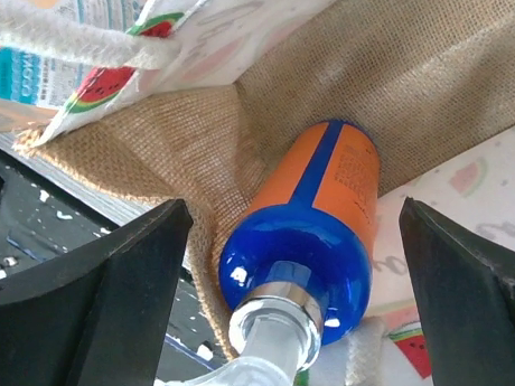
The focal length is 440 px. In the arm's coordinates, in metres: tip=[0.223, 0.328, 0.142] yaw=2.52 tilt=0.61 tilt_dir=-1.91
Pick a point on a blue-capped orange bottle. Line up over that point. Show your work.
Blue-capped orange bottle: at (295, 264)
Where the gripper would land: (302, 191)
Error right in the picture ~ 0.002 m
Error up in the picture ~ -0.017 m
Picture right, in the arm's axes = (cos(yaw), sin(yaw)) = (cos(2.52), sin(2.52)) = (-0.813, 0.582)
Picture up, in the arm's axes = (-sin(yaw), cos(yaw)) = (-0.582, -0.813)
Move = error right * picture right + error up * picture up = 0.002 * (-0.813, 0.582) + (-0.017) * (-0.582, -0.813) = (0.008, 0.015) m
New position = tip + move = (0.223, 0.328) + (0.008, 0.015) = (0.231, 0.343) m
Distance to move = sqrt(0.008**2 + 0.015**2) = 0.017 m
Lined up already (within 0.02 m)? 0.017 < 0.02, so yes
